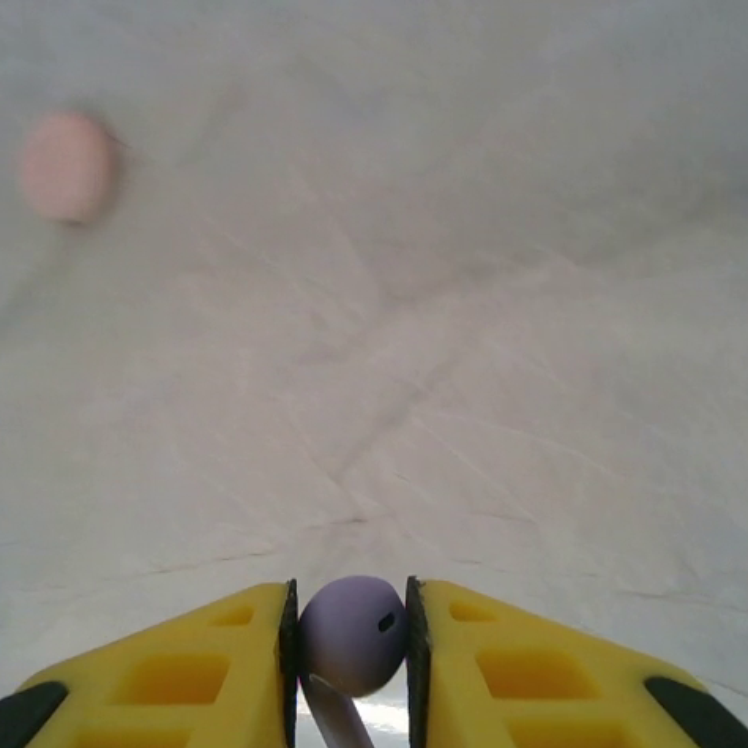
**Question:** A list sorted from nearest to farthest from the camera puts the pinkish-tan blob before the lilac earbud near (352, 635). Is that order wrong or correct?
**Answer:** Wrong

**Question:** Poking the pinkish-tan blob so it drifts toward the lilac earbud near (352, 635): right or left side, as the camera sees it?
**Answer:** Left

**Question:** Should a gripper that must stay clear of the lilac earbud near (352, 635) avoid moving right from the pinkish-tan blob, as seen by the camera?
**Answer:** Yes

